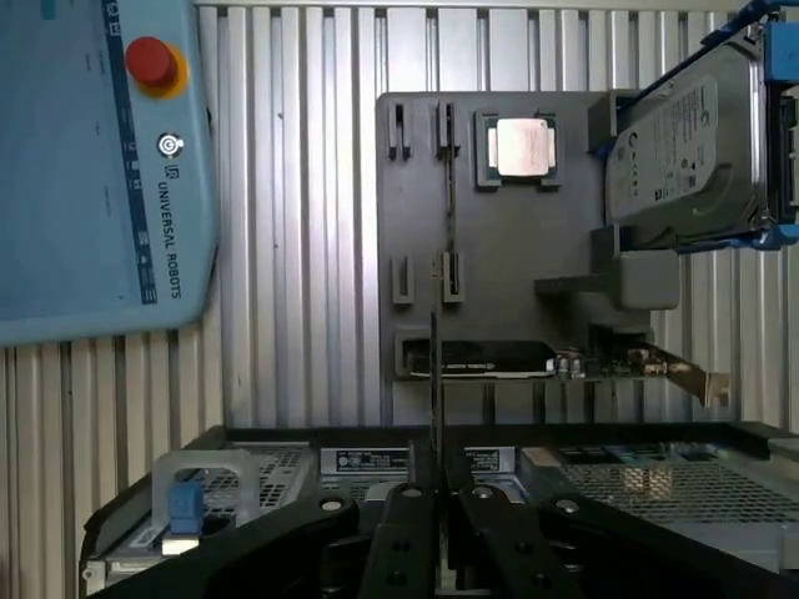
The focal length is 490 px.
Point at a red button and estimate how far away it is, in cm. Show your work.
Location: (151, 63)
Edge pixels: (136, 79), (167, 48)
Apparent span = sqrt((167 - 136)^2 + (79 - 48)^2) = 44 px
Real span: about 2.8 cm
Distance = focal length * real span / apparent span = 490 * 2.8 / 44 = 31.2 cm
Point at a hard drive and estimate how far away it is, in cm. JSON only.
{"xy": [689, 171], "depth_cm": 27.4}
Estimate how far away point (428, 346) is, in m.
0.327
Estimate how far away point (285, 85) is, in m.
0.372
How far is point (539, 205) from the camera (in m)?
0.372
